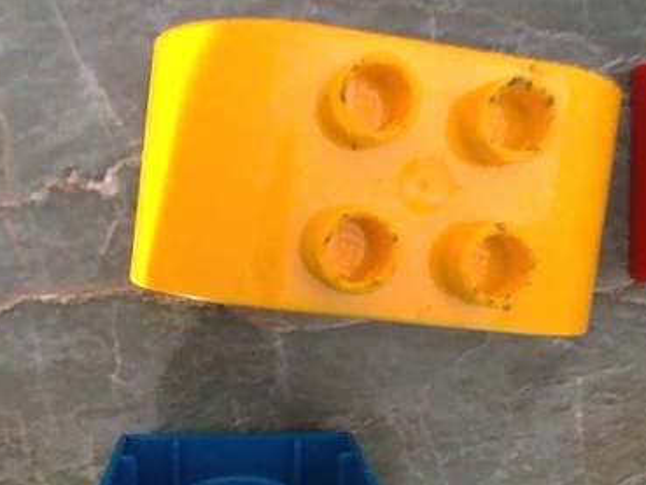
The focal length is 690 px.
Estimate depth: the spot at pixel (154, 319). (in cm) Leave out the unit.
9.1
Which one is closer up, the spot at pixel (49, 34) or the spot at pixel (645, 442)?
spot at pixel (49, 34)
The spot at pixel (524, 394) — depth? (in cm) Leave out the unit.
10.5
